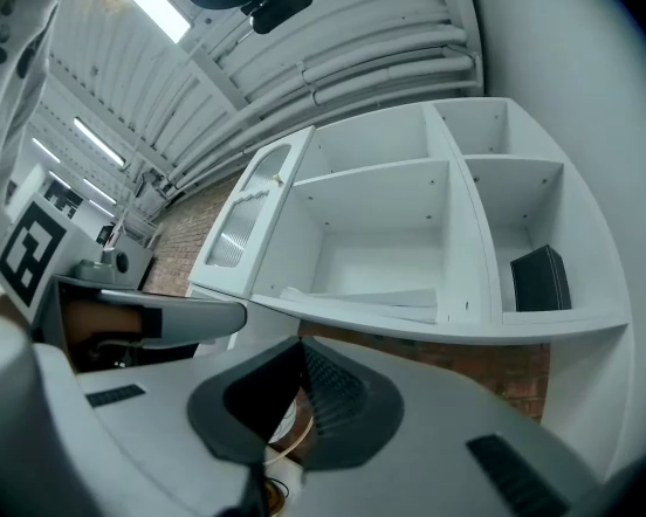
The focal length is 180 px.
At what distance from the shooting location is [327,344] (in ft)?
0.327

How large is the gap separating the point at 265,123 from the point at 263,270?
1.310 metres

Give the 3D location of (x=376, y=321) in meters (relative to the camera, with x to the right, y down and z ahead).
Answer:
(0.071, 0.083, 0.226)

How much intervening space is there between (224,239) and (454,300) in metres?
0.594

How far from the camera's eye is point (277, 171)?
516 mm

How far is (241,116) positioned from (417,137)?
4.174ft

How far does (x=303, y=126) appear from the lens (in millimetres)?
1101

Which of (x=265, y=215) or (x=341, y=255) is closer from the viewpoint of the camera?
(x=265, y=215)

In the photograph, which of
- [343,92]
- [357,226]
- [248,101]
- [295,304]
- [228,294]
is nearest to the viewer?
[295,304]

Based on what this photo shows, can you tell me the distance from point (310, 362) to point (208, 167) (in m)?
2.260

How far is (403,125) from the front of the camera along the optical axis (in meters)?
0.483

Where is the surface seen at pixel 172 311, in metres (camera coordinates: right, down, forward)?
(-0.085, 0.032, 0.079)

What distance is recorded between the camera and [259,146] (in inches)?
51.15

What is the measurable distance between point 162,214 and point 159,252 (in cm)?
192.9

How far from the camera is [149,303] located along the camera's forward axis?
0.070m

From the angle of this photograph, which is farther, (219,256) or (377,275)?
(377,275)

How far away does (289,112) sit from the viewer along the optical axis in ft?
3.261

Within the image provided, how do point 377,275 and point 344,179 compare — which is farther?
point 377,275

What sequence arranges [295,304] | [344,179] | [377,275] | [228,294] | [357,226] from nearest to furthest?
[295,304] < [228,294] < [344,179] < [377,275] < [357,226]

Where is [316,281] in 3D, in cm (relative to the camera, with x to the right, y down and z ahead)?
(-2.0, 7.4, 56.9)

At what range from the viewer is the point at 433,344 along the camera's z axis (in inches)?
16.02

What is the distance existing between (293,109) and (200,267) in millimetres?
1182

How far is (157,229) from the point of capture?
82.95 inches
